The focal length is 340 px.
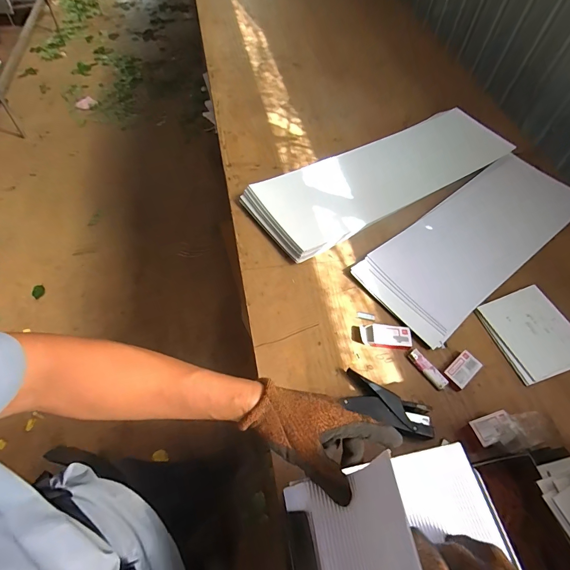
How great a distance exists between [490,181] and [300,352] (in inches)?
26.88

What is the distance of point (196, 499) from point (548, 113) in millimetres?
1726

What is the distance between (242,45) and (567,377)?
1357mm

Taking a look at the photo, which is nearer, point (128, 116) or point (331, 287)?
point (331, 287)

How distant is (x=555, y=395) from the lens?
1.952ft

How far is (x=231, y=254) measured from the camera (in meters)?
1.814

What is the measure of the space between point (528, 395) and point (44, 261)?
2000 mm

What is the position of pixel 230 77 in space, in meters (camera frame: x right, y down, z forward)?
(-0.180, -0.683, 1.128)

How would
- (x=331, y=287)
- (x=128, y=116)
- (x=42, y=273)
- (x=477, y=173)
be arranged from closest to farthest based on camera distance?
(x=331, y=287) → (x=477, y=173) → (x=42, y=273) → (x=128, y=116)

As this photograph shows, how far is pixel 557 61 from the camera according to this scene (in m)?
1.035

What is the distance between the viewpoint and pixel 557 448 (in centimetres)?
54.4

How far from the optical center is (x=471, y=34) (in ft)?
4.379

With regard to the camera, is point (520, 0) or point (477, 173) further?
point (520, 0)

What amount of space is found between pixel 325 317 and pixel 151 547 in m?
0.412

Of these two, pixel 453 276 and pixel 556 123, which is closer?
pixel 453 276

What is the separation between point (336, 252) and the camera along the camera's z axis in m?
0.726

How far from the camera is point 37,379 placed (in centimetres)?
30.0

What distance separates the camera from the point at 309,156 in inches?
35.41

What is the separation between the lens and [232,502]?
1.180 m

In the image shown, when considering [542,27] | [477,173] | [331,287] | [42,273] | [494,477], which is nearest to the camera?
[494,477]

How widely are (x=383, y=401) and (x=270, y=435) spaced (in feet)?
0.890

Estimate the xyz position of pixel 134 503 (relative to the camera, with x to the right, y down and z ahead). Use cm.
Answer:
(-18.8, 27.1, 42.7)

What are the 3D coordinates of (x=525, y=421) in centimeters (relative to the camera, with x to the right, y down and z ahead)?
(32.5, 18.5, 46.5)
